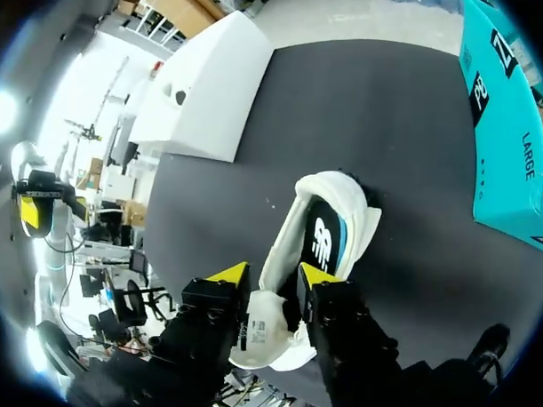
the depth at point (139, 171)? Reply in plain English.
The z-distance from the camera to point (139, 171) is 290.5 cm.
distance camera the black mat seen at (363, 103)
Reply in plain English.
In camera coordinates, the black mat seen at (363, 103) has a depth of 22.9 cm.
Work out how far the black mat seen at (363, 103) is from point (226, 109). Reply in plain English.
A string stretched from the black mat seen at (363, 103) to point (226, 109) would measure 22.8 cm.
So how far away from us is the white sneaker seen at (334, 226) in this picture? Reply in plain English.
The distance from the camera to the white sneaker seen at (334, 226) is 15.4 cm.
Measure point (408, 189) to the white sneaker seen at (334, 226), straight line. Reply in plain English.
Straight-line distance, point (408, 189) to the white sneaker seen at (334, 226): 12.7 cm.
Where along the depth axis is point (400, 107), counting from the camera? Reply in plain English.
From the lens, point (400, 107) is about 19.6 cm away.
What's the distance to point (226, 109) from the camera position? Reply in plain English.
The camera's distance to point (226, 109) comes out to 29.7 cm.
